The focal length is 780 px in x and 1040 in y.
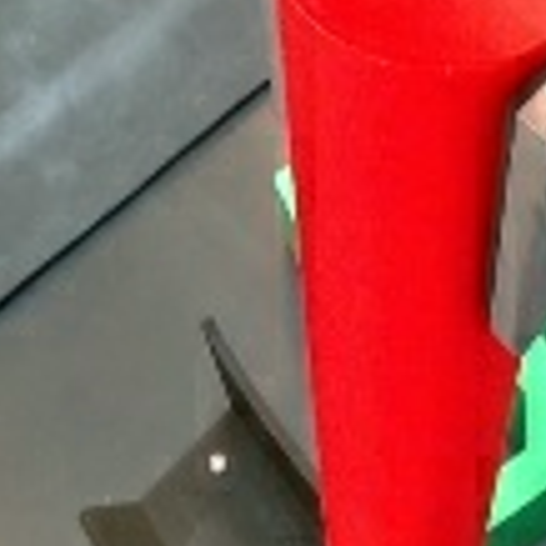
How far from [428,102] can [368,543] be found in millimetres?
107

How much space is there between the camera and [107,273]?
0.57 meters

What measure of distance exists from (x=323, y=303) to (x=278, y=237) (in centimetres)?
41.4

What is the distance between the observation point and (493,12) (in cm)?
10.7

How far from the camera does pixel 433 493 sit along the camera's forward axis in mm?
170

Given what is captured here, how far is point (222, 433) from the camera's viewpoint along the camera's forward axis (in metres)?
0.48

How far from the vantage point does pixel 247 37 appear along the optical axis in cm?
62.6

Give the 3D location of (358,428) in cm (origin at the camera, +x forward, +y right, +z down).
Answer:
(16.1, 1.8, 2.4)

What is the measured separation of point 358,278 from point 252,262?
422mm

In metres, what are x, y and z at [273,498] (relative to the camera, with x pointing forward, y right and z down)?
(0.458, 0.001, 0.099)

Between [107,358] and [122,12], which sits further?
[122,12]

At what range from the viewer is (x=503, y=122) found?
0.356 ft

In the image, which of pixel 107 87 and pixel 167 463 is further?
pixel 107 87

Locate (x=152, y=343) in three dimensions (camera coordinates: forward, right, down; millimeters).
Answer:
(538, -79, 36)

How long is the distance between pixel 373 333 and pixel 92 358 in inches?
16.80

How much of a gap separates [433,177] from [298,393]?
0.39 metres

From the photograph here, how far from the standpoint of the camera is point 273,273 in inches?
21.45

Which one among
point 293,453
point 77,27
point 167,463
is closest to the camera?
point 293,453

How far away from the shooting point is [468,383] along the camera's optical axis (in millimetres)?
147

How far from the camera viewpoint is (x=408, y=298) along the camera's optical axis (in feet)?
0.43

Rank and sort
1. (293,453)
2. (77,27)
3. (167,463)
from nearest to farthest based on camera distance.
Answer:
(293,453), (167,463), (77,27)

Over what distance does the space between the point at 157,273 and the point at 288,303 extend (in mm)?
98
